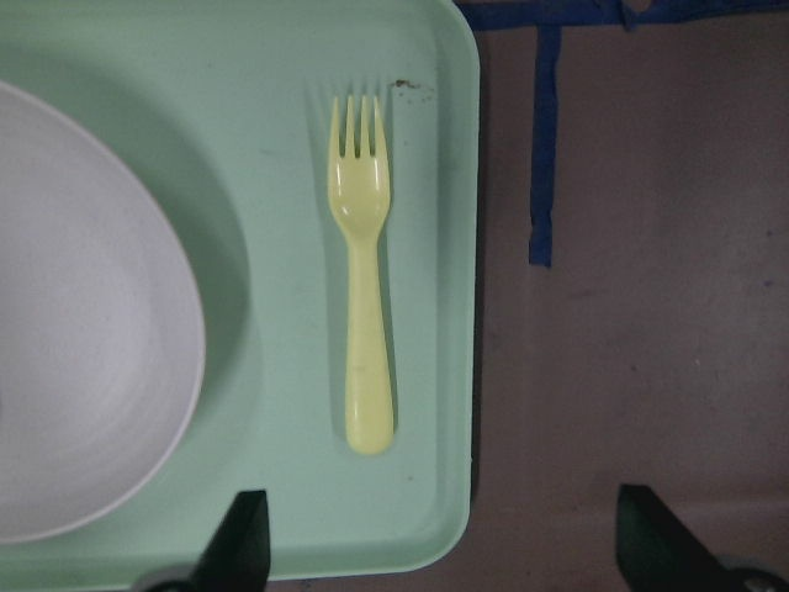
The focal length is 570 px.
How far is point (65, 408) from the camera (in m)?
0.254
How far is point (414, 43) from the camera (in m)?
0.225
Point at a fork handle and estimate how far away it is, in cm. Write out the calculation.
Location: (367, 387)
Edge pixels: (348, 347), (386, 347)
Apparent size = 386 - 348 = 38 px
Actual size ~ 1.7 cm
Distance from the camera = focal length * actual size / apparent size = 570 * 1.7 / 38 = 25.5 cm
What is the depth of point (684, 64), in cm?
23.7
